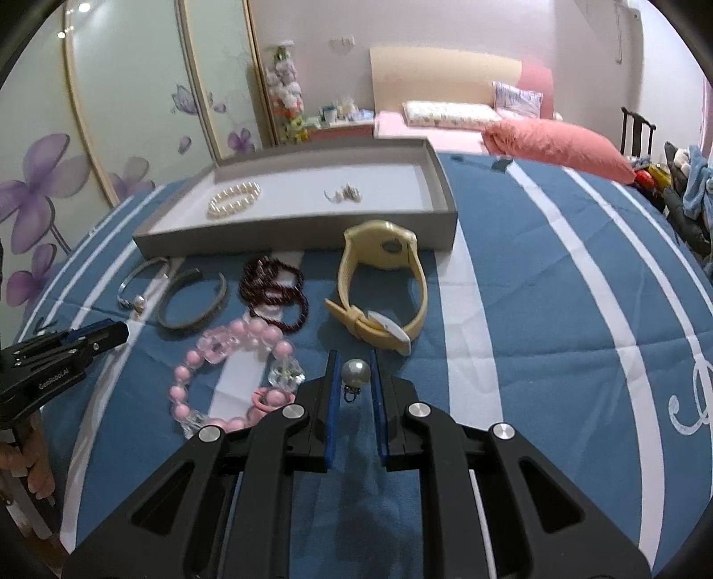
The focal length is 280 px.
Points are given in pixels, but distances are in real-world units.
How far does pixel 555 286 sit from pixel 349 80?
221.4 centimetres

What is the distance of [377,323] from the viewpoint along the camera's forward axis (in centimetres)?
13.9

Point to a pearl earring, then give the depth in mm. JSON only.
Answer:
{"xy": [355, 373], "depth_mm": 112}

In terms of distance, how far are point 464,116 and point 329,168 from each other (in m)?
1.568

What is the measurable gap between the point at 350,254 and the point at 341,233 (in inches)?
1.31

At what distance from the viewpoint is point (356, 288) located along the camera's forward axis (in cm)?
18.5

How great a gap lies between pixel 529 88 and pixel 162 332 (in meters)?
2.504

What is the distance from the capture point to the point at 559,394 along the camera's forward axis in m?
0.113

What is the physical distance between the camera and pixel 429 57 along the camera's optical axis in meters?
1.425

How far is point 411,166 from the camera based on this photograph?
32.0cm

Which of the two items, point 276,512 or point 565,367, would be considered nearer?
point 276,512

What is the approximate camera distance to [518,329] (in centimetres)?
14.6

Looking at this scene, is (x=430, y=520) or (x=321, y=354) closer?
(x=430, y=520)

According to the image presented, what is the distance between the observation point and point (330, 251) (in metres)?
0.216

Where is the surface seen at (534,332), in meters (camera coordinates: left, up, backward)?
(-0.111, -0.027, -0.143)

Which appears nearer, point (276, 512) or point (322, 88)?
point (276, 512)

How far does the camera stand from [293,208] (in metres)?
0.273

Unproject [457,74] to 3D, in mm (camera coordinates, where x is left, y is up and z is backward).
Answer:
(-755, 1597, -1470)
